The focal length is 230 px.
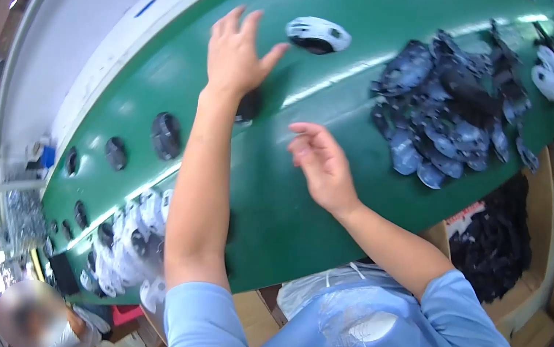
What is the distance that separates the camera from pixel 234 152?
1.361 feet

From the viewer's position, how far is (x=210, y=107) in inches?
11.27

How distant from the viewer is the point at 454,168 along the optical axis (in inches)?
11.32

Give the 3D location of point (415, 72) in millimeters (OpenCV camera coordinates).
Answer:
(238, -173, 302)

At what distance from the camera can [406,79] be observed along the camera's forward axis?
1.038 ft

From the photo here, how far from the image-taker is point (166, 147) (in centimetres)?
44.7

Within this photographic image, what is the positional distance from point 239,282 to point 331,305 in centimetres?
19.8

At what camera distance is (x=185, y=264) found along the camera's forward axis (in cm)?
24.9

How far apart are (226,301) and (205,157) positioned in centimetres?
18.0

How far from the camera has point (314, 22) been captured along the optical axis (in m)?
0.348

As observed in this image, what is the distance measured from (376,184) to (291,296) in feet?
1.097

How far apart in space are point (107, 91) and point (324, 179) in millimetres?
725

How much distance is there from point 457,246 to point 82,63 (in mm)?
1544

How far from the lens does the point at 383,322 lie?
0.246m

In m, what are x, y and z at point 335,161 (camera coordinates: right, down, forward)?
(0.079, -0.016, 0.295)

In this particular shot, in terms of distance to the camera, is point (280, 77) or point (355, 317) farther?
point (280, 77)

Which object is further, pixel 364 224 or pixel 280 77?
pixel 280 77

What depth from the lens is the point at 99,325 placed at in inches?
35.36

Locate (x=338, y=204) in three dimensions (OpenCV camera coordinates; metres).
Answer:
(0.086, 0.042, 0.303)

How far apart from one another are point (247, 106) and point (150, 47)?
392mm

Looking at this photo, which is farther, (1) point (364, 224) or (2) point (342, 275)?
(2) point (342, 275)
